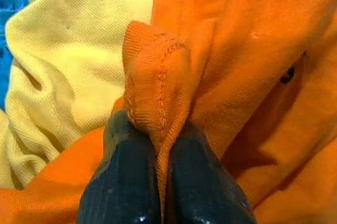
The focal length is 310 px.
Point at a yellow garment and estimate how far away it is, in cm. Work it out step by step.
Position in the image: (63, 72)
Opposite edges: (6, 37), (113, 104)
Size in pixels = sqrt((113 - 6)^2 + (104 - 37)^2) = 126 px
True size: about 6.6 cm
Distance = focal length * true size / size in pixels = 310 * 6.6 / 126 = 16.2 cm
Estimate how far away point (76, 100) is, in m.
0.154
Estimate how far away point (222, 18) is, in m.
0.106
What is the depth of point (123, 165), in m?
0.064
